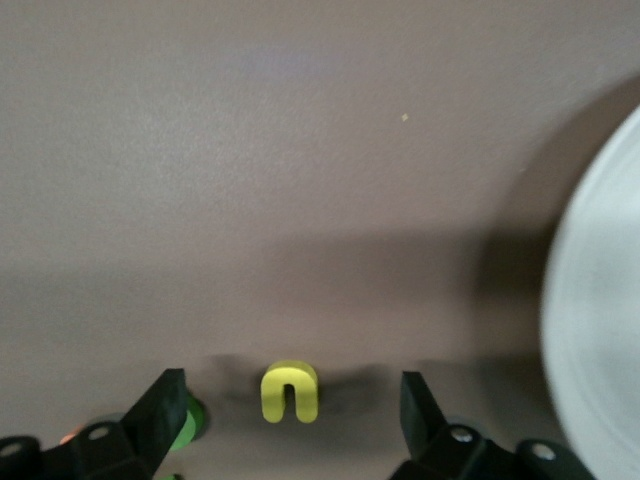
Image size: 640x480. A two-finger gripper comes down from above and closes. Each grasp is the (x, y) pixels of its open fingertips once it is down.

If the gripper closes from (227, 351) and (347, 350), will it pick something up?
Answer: No

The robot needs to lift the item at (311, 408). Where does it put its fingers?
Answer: [[240, 387], [344, 390]]

